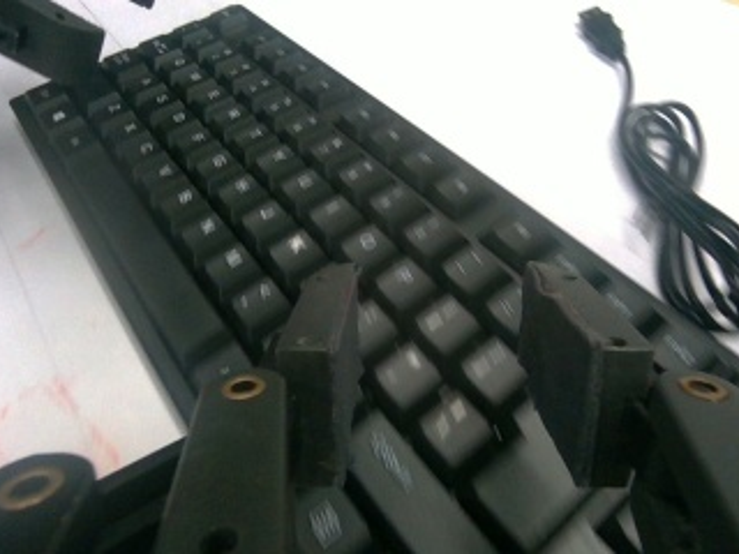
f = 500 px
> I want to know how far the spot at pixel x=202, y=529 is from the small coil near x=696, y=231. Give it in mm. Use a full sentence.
The vector from the spot at pixel x=202, y=529 to the small coil near x=696, y=231 has a length of 180 mm.
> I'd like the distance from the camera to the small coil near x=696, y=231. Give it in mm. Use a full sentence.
From the look of it, the small coil near x=696, y=231 is 168 mm from the camera.
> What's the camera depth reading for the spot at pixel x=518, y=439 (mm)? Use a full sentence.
The scene depth at the spot at pixel x=518, y=439 is 122 mm.
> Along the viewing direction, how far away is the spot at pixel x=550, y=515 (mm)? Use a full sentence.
The distance between the lens and the spot at pixel x=550, y=515 is 111 mm.
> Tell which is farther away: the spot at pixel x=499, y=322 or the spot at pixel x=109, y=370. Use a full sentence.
Of the spot at pixel x=499, y=322 and the spot at pixel x=109, y=370, the one farther from the camera is the spot at pixel x=109, y=370.
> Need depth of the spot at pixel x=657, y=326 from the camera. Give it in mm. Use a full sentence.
From the viewpoint of this photo, the spot at pixel x=657, y=326 is 136 mm away.
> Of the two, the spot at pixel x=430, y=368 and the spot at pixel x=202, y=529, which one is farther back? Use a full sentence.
Between the spot at pixel x=430, y=368 and the spot at pixel x=202, y=529, the more distant from the lens is the spot at pixel x=430, y=368.
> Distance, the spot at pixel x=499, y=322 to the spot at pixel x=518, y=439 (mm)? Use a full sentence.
Measured point to point, the spot at pixel x=499, y=322 and the spot at pixel x=518, y=439 are 34 mm apart.
